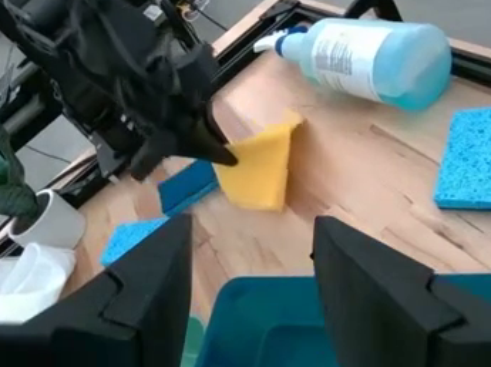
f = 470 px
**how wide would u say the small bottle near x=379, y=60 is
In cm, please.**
8.2 centimetres

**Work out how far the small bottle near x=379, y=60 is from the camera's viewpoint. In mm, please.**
465 millimetres

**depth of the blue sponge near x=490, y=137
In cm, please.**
40.0 centimetres

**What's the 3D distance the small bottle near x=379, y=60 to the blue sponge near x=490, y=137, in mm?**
126 millimetres

